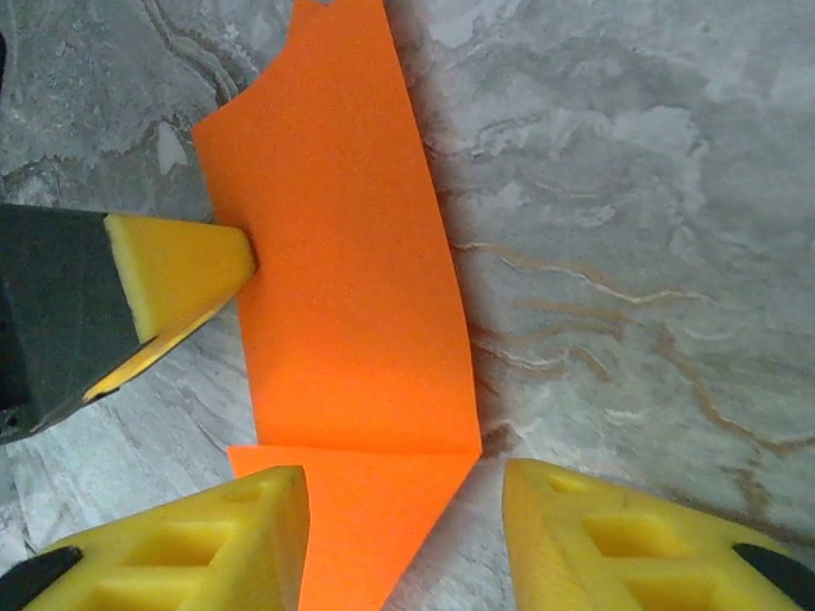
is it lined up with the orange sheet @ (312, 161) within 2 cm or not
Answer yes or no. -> No
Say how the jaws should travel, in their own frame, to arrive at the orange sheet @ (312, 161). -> Left 2.3 cm / up 4.0 cm / forward 6.9 cm
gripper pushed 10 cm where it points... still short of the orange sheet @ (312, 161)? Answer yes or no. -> No
